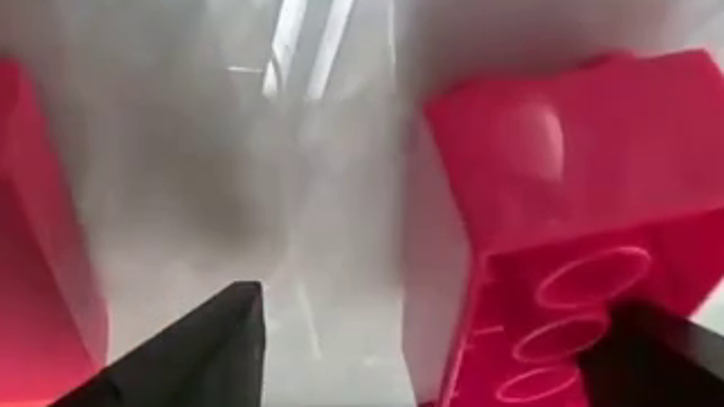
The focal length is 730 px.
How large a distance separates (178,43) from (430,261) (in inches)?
1.59

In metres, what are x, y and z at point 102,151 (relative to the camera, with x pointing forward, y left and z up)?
(0.087, 0.032, 0.006)

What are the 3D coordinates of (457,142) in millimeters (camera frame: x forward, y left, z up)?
(80, -10, 7)

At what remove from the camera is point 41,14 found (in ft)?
0.230

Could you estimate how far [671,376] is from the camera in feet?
0.263

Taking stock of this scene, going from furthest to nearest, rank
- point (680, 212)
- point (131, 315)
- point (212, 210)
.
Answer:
point (131, 315) → point (212, 210) → point (680, 212)

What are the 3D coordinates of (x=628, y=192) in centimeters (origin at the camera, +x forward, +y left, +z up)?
(7.3, -2.7, 0.1)

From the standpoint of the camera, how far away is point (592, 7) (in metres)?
0.078

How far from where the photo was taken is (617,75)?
8.1cm

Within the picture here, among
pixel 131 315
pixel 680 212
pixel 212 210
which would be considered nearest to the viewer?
pixel 680 212

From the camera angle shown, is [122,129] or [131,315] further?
[131,315]

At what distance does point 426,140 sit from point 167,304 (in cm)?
5.7

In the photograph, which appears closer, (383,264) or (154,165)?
(154,165)

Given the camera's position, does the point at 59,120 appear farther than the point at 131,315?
No

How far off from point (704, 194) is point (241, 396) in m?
0.059

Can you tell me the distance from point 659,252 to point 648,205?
1.5 centimetres

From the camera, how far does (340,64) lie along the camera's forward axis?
8.0 cm

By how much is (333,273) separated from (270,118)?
3.7 centimetres

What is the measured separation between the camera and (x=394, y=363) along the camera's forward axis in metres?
0.148

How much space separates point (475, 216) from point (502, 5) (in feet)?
0.074

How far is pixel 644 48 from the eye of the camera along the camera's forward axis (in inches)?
3.31

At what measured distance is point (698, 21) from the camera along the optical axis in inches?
3.22

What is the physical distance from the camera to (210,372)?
78 mm
